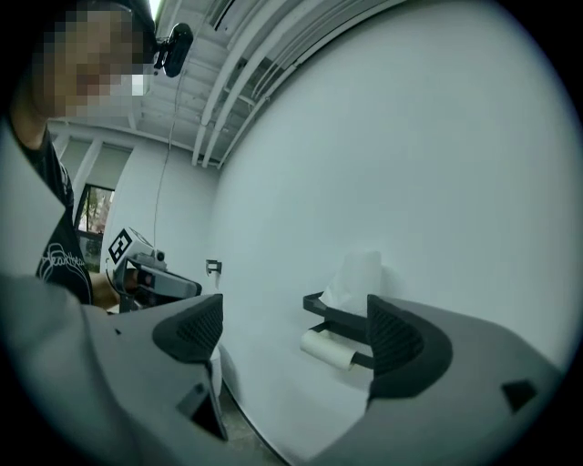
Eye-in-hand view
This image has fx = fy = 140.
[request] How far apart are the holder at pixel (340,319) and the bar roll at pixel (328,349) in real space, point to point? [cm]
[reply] about 6 cm
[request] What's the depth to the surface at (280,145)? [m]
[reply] about 0.65 m
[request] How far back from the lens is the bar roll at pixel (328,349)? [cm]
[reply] about 18 cm
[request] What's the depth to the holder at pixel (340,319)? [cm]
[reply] about 18 cm
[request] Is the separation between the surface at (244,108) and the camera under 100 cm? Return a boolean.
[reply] false
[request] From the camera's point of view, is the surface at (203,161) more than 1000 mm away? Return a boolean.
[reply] true
